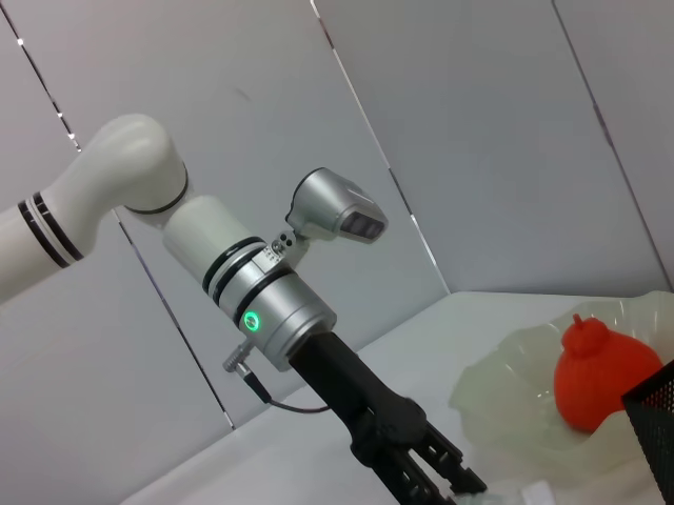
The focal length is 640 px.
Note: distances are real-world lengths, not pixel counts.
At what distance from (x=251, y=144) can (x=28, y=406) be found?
0.456 metres

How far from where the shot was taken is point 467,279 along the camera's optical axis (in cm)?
99.2

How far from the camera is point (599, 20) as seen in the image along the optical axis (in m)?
0.602

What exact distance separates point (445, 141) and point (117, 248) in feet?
1.532

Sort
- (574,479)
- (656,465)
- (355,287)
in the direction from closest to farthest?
(656,465), (574,479), (355,287)

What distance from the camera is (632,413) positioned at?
321 mm

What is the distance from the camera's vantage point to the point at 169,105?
2.907ft

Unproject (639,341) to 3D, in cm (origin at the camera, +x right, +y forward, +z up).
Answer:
(23.1, 50.4, -6.9)

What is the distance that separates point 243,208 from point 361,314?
9.64 inches

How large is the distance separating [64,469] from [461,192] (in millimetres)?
646

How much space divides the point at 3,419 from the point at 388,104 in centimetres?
66.4

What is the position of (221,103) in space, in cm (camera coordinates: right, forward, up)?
(-17.5, 91.2, 21.4)

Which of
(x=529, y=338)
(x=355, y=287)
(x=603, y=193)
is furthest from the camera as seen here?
(x=355, y=287)

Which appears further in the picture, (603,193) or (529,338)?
(603,193)

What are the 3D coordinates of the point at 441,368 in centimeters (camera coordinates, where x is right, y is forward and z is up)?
(11.6, 76.1, -13.7)

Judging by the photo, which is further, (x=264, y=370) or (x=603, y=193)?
(x=264, y=370)

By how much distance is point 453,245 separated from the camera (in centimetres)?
97.9

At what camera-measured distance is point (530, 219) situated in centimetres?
81.3

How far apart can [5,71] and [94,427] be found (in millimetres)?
473

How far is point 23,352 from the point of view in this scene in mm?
818

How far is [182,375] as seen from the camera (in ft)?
2.922

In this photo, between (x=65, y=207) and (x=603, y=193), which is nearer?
(x=65, y=207)

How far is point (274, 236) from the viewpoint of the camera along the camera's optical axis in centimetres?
94.0
